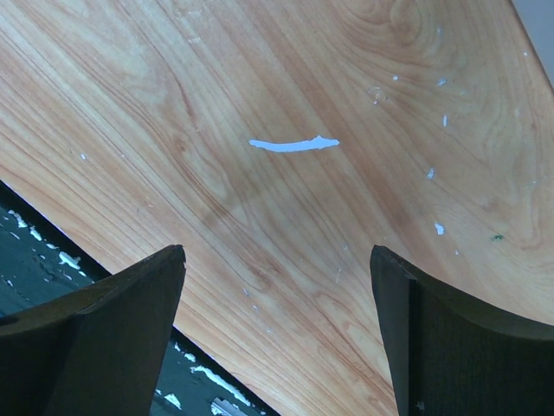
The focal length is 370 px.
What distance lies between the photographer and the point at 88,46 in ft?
0.435

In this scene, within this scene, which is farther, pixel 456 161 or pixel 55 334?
pixel 456 161

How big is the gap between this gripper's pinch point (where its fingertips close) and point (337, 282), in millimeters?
41

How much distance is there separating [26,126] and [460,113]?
167mm

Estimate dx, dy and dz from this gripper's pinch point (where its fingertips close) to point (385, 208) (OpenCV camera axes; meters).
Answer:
(0.045, -0.019, 0.004)

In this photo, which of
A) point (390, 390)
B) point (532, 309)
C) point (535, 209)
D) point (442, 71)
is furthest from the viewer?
point (390, 390)

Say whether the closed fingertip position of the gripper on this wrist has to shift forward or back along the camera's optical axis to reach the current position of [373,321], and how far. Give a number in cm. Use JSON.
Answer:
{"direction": "forward", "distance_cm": 3.4}

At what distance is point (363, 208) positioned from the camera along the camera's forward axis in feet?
0.505

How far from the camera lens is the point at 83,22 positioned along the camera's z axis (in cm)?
12.9

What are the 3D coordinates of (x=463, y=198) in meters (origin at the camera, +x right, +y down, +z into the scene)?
(0.076, -0.004, 0.148)

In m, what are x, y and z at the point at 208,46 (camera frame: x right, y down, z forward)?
(-0.024, -0.056, 0.129)

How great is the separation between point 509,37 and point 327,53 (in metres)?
0.060

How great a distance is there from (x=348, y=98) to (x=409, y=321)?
0.258 ft

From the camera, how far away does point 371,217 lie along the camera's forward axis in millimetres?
156

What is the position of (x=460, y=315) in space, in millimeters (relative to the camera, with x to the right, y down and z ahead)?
(39, 23, 78)

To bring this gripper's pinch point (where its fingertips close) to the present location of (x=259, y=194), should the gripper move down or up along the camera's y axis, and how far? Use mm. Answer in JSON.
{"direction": "up", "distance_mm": 24}

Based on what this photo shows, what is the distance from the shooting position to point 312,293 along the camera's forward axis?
0.178 meters

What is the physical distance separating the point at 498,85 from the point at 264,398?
0.199 m

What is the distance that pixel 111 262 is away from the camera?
17.9cm

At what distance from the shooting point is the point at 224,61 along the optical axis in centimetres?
13.1

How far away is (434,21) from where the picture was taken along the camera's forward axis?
0.391ft

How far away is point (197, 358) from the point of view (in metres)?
0.209

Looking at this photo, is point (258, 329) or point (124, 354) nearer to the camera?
point (124, 354)

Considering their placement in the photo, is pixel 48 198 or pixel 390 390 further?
pixel 390 390

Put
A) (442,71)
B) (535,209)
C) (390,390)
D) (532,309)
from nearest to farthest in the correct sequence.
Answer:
(442,71) → (535,209) → (532,309) → (390,390)

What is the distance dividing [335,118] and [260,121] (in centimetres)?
2.8

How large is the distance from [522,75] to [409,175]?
51mm
